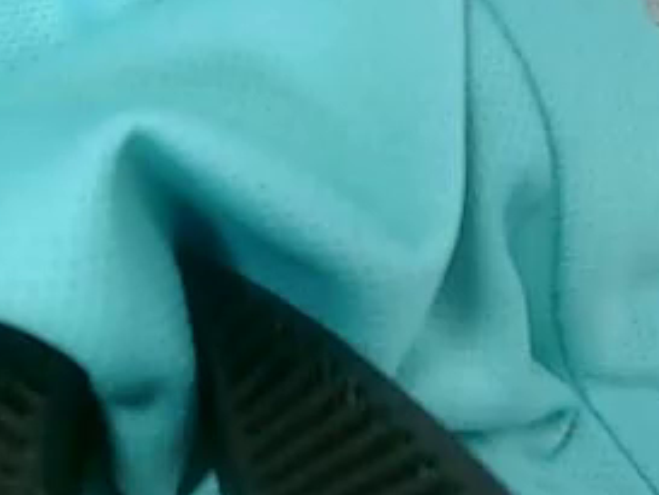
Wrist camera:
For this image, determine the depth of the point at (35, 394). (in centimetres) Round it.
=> The camera is 11 centimetres from the point at (35, 394).
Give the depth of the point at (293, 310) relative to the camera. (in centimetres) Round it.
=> It's roughly 12 centimetres from the lens.
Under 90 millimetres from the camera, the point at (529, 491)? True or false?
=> False.
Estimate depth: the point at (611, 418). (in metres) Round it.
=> Around 0.15 metres.
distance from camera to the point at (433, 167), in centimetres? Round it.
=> Roughly 13 centimetres.
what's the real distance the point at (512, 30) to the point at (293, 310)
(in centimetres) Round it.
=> That's roughly 5 centimetres.
